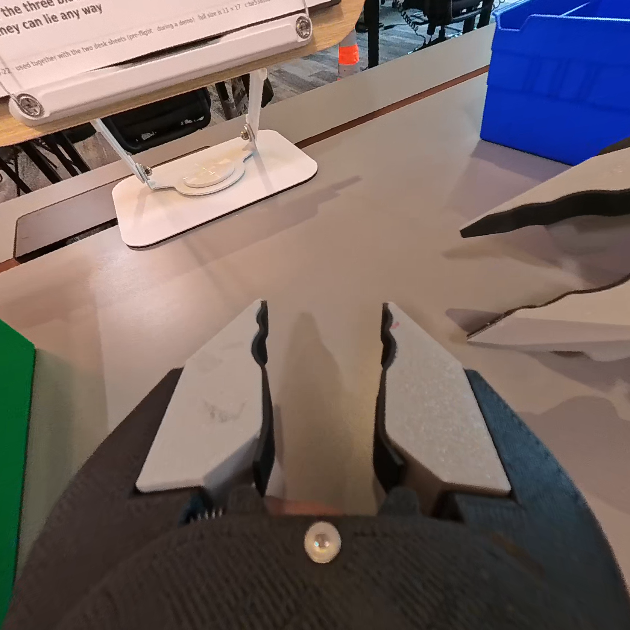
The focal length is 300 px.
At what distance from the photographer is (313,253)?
0.270 m

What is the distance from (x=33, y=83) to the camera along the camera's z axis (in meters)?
0.205

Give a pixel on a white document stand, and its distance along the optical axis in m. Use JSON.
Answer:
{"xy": [215, 188], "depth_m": 0.353}

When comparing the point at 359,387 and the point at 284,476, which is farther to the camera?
the point at 359,387

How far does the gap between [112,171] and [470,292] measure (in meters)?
0.490

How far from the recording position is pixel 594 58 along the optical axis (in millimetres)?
237

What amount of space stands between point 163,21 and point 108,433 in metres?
0.272

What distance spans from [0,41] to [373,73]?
0.513 m

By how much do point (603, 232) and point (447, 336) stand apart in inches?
3.78

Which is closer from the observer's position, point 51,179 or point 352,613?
point 352,613

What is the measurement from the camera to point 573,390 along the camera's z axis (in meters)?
0.162

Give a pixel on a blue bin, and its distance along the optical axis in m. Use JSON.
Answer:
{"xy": [590, 82], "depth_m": 0.246}

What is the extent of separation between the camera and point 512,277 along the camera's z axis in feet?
0.718

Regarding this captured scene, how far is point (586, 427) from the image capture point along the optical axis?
0.150 metres

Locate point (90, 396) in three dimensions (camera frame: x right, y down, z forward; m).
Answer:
(-0.154, 0.058, 0.212)

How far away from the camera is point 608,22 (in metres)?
0.220

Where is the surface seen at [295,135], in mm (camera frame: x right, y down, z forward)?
(-24, -243, 429)

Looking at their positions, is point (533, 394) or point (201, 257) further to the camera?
point (201, 257)

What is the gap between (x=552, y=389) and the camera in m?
0.164
